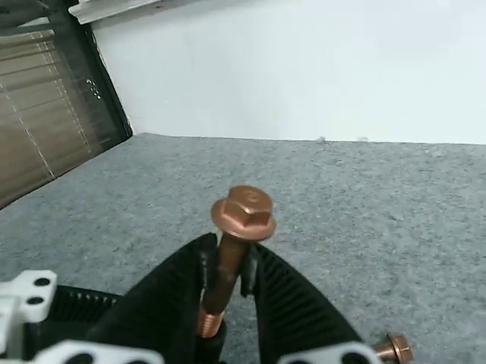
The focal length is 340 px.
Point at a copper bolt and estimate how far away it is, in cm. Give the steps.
Pixel: (396, 350)
Opposite edges: (376, 345), (411, 351)
Apparent size = √((411 − 376)² + (351 − 345)²) = 36 px
Real size ≈ 2.1 cm
Depth = focal length × real size / apparent size = 340 × 2.1 / 36 = 19.8 cm
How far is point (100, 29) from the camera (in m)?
0.648
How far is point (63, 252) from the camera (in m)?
0.408
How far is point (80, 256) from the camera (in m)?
0.391
